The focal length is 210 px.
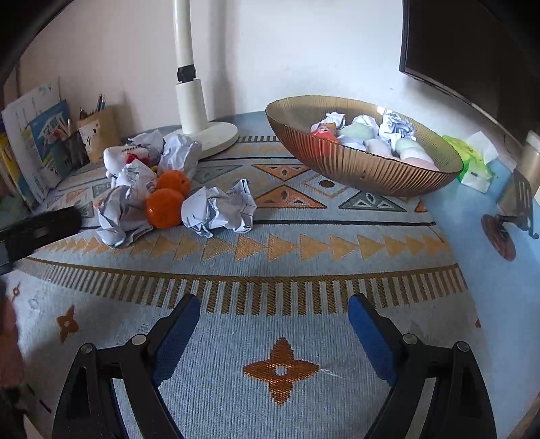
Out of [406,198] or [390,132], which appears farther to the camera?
[390,132]

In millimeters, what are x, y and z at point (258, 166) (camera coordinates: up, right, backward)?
(94, -18, -260)

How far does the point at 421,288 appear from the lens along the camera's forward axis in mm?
139

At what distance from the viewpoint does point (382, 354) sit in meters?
0.066

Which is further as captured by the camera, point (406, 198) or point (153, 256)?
point (406, 198)

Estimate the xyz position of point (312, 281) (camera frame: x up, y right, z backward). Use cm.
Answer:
(-3.2, 3.0, -15.0)

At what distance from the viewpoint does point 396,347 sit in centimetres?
6.2

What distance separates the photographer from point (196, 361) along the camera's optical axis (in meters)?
0.111

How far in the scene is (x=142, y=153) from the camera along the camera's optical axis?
19.6 cm

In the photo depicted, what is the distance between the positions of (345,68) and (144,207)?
16.35 inches

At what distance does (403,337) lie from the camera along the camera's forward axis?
6.6cm

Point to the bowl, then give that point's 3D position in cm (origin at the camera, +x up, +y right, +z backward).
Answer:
(354, 169), at (5.8, 7.0, -16.0)

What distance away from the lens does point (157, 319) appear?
0.421 feet

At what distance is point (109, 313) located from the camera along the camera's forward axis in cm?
12.6

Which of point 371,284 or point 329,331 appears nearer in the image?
point 329,331

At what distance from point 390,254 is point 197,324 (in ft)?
0.547

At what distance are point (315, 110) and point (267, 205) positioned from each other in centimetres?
21.7
